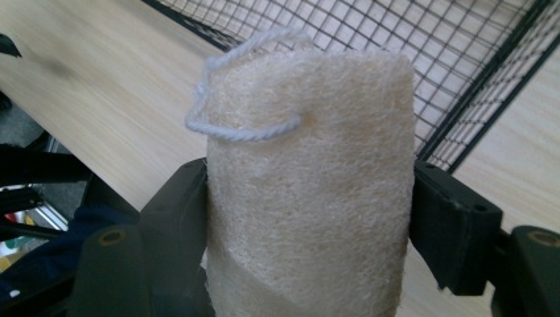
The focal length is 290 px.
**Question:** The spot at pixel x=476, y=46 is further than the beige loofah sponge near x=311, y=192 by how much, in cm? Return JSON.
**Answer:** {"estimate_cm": 13.2}

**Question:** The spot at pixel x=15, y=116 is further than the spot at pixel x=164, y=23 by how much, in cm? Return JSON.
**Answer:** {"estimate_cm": 104.1}

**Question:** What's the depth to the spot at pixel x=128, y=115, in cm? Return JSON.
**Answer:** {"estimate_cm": 31.0}

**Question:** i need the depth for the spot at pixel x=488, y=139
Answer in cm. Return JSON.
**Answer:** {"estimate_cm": 20.3}

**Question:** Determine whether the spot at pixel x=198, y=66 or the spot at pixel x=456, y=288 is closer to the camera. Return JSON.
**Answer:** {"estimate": "spot at pixel x=456, y=288"}

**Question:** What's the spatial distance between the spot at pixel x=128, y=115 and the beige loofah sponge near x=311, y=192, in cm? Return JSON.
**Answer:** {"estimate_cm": 30.1}

